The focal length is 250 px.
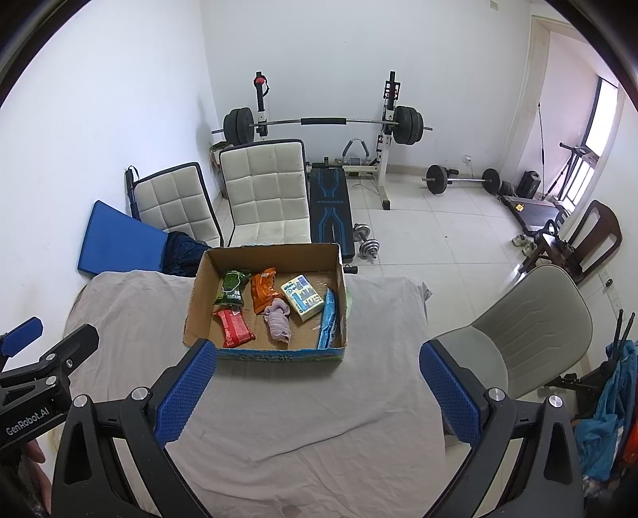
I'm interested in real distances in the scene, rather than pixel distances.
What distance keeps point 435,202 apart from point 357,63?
1421 millimetres

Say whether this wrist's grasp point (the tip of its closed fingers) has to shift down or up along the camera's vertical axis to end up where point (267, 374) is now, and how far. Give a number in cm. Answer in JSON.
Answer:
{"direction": "down", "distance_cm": 19.2}

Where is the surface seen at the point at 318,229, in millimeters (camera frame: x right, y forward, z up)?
(6, 1604, 271)

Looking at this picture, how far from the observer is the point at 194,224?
110.7 cm

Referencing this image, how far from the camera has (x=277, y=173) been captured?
3.503 ft

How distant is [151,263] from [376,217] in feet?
5.222

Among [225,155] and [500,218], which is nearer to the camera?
[225,155]

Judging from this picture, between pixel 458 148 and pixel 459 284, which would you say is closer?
pixel 459 284

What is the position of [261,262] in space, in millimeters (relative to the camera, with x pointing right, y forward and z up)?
(-140, 615, 22)

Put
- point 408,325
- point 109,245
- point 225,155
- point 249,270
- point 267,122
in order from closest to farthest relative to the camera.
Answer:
point 408,325, point 249,270, point 109,245, point 225,155, point 267,122

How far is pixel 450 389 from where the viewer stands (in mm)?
76

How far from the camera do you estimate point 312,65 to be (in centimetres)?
145.1

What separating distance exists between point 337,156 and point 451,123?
3.926 feet

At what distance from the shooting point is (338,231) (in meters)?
1.601

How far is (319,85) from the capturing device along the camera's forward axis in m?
1.598

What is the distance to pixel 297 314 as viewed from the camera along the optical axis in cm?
58.2

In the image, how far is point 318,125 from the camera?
6.076 ft

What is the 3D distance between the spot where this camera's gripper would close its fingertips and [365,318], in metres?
0.468

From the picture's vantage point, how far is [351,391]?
476 millimetres

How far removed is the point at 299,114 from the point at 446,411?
2236 mm

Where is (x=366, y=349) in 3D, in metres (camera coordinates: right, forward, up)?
(0.112, 0.532, -0.178)

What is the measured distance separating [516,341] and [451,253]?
1.074 metres

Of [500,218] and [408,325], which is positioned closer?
[408,325]

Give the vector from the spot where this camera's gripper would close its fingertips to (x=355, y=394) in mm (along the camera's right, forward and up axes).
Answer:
(80, 342, -226)

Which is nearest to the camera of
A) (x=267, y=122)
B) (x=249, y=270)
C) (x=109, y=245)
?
(x=249, y=270)

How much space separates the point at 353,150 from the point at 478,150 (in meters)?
1.396

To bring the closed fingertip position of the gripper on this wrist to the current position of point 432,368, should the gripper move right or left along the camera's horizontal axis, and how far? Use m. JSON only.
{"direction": "right", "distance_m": 0.049}
